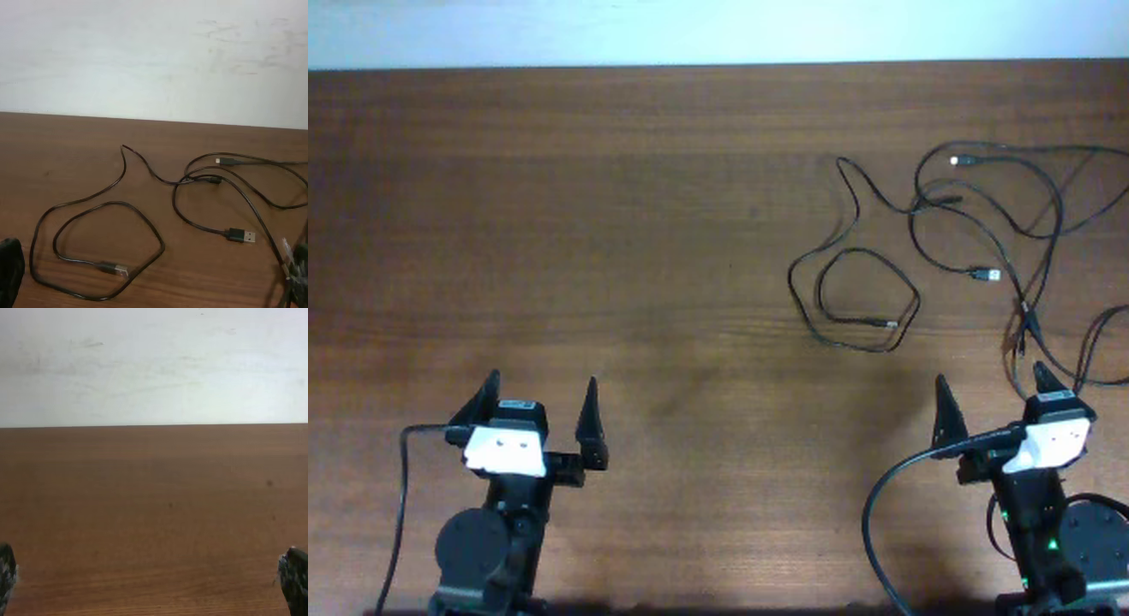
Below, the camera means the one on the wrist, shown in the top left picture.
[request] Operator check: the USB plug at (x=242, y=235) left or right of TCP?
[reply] right
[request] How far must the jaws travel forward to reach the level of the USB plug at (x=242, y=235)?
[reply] 0.185 m
